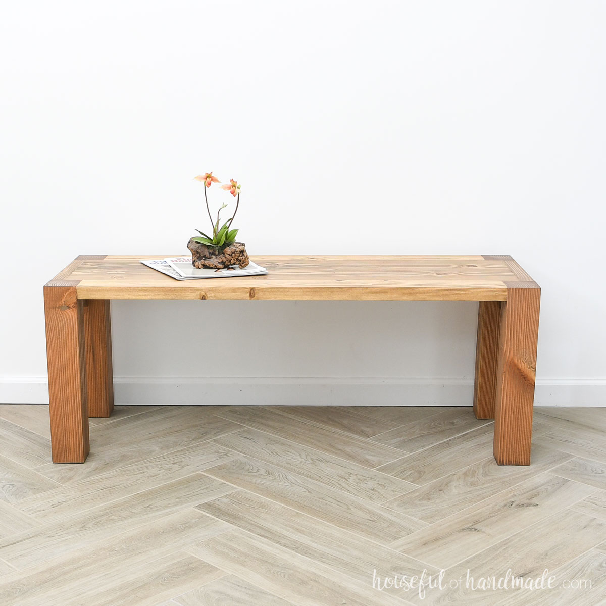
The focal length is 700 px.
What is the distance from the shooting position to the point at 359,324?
8.77 ft

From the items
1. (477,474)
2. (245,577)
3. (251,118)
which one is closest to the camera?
(245,577)

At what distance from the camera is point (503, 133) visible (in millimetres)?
2523

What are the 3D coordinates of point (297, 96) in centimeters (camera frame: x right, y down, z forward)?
(-2, -74, 250)

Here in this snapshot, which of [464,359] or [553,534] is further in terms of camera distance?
[464,359]

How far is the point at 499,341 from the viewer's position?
239 cm

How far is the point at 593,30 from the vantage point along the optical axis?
2.45 metres

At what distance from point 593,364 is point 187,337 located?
1576mm

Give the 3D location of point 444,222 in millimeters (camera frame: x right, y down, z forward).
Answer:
(528, -300, 2598)

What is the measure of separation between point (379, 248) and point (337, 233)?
168 mm

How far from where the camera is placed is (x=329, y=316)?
8.77ft

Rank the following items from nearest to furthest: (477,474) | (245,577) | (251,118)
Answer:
(245,577) → (477,474) → (251,118)

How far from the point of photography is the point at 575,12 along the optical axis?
2434mm

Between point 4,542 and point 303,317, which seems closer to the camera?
point 4,542

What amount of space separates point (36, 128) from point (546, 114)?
184 cm

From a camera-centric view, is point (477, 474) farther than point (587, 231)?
No

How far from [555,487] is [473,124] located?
4.20 ft

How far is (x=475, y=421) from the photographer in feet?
8.39

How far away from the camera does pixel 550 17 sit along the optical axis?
8.00 feet

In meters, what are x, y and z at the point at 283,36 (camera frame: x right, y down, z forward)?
(-0.07, -0.94, 2.46)

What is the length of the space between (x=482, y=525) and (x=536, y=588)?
0.87 ft

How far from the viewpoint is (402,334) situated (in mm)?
2680

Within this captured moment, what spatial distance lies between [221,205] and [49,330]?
0.80 meters
